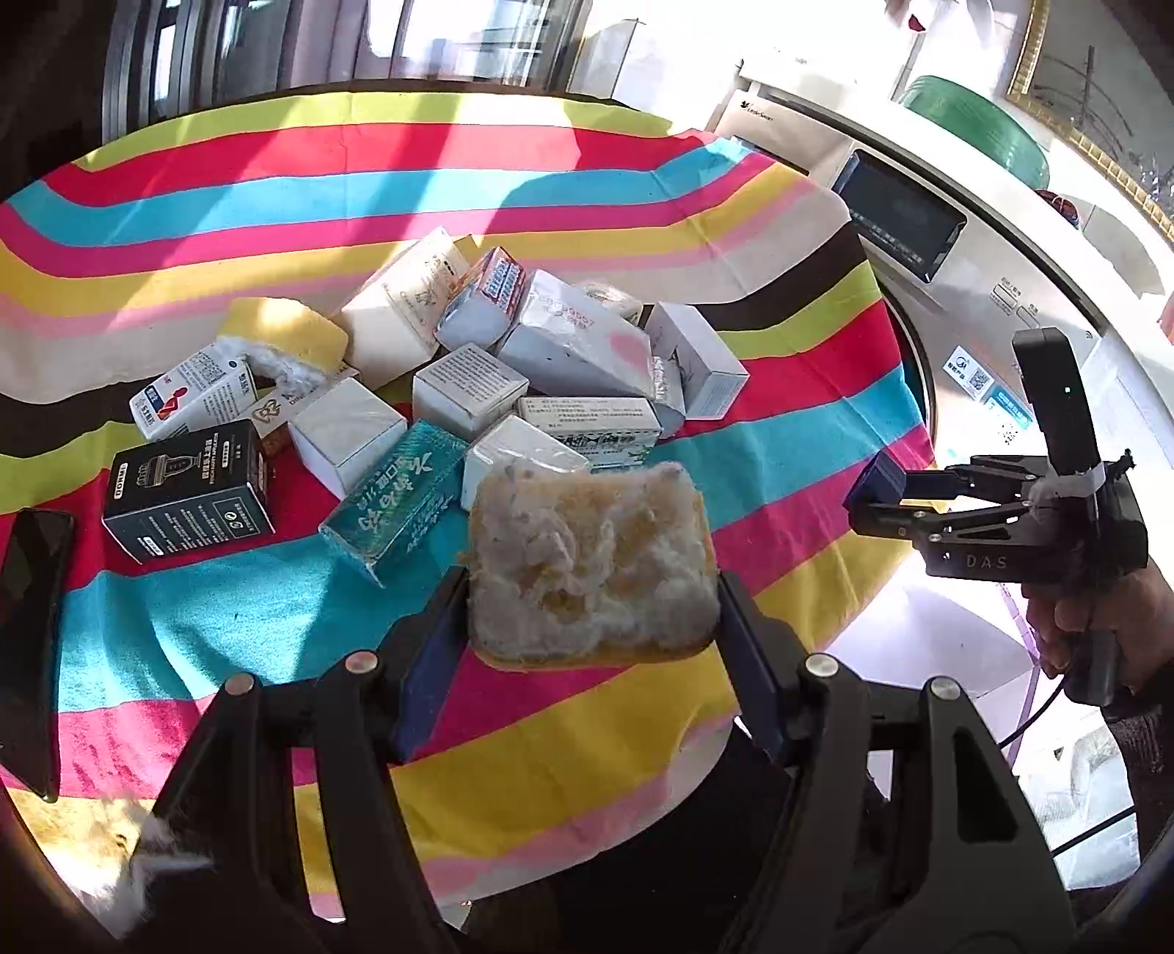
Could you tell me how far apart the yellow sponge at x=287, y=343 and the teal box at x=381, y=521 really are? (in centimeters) 10.0 cm
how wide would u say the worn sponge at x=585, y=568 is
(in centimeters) 6.0 cm
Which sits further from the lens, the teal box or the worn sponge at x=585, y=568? the teal box
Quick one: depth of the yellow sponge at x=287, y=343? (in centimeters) 16.9 cm
